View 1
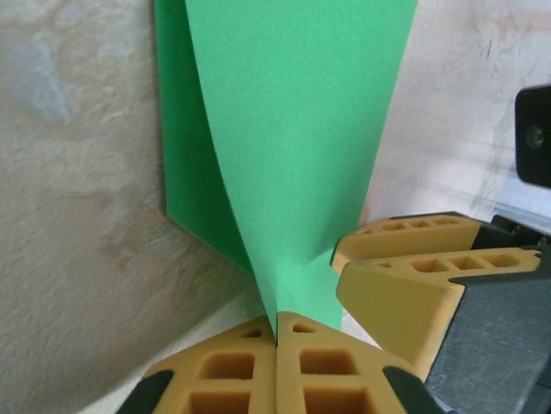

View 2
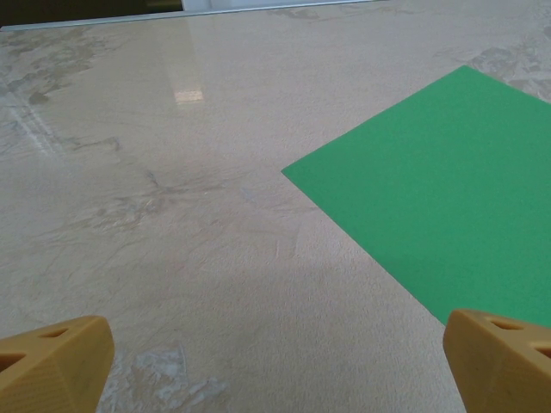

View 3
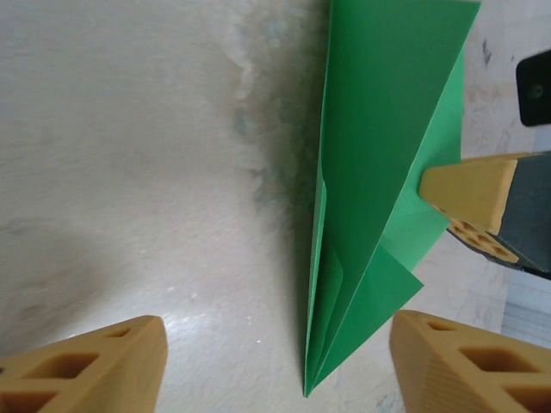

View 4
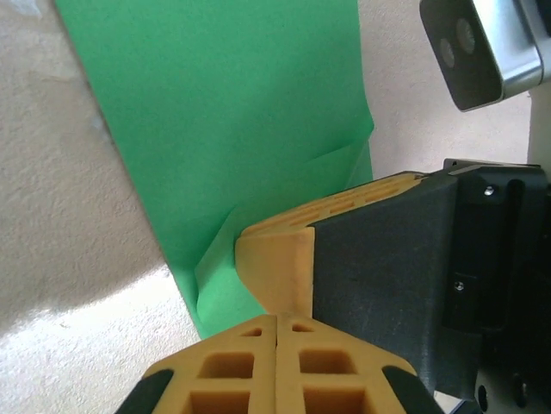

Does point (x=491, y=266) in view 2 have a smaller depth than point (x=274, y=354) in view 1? no
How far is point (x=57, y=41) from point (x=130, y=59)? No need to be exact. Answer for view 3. 2cm
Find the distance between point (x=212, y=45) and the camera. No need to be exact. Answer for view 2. 32cm
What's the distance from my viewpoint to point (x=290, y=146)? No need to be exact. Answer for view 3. 15cm
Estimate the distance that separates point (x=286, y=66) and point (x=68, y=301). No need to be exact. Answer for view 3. 12cm
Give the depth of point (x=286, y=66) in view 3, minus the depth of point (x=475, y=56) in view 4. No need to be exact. 5cm
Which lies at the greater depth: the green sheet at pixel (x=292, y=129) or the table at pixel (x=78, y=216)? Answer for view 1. the green sheet
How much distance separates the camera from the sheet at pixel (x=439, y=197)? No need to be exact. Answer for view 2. 20cm
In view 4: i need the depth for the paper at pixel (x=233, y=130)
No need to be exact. 11cm
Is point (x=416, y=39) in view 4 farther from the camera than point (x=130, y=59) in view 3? yes
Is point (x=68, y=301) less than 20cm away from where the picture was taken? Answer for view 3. yes
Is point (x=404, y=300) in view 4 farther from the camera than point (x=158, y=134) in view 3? no
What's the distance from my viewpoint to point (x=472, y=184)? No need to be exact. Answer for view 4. 8cm
